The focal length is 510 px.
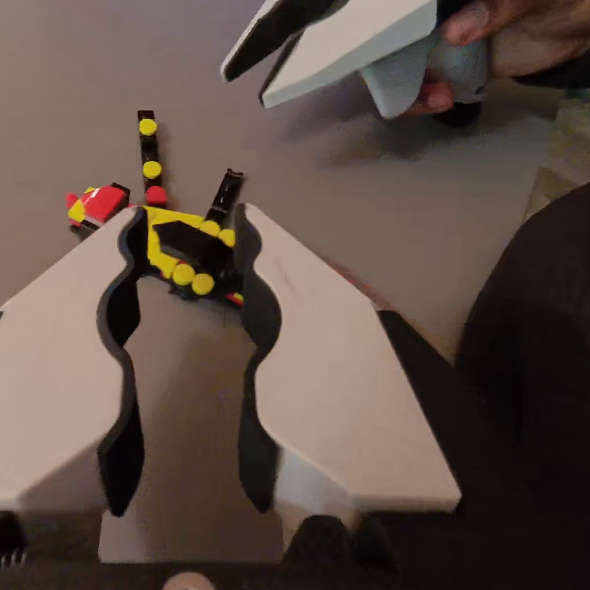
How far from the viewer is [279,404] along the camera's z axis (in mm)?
78

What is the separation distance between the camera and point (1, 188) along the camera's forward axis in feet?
0.645

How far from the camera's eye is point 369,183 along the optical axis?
10.55 inches

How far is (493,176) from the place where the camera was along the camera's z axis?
0.301m

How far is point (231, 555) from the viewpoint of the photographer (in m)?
0.163

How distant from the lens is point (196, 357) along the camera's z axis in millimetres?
191

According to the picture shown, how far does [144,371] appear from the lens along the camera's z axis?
0.593ft

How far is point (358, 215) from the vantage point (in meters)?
0.255

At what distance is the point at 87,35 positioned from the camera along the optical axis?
0.857ft
